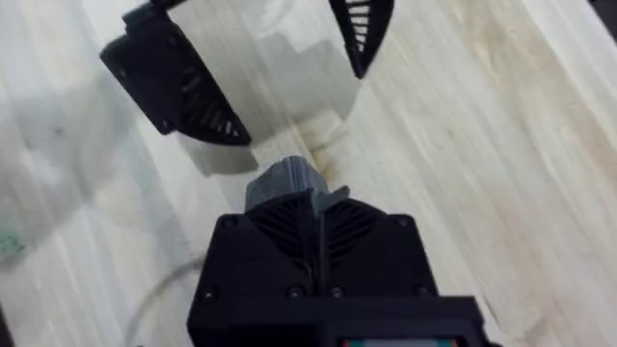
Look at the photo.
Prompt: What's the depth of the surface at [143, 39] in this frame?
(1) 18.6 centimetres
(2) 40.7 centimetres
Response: 1

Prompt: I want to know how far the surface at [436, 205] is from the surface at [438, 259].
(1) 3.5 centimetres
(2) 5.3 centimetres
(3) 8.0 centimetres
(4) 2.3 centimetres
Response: 2

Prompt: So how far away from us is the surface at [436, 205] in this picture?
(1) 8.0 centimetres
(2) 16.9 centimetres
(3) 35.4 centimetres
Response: 3

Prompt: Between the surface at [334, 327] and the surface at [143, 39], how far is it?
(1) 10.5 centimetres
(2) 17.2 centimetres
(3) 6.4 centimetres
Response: 2

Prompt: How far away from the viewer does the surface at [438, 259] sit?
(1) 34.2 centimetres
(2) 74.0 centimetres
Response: 1

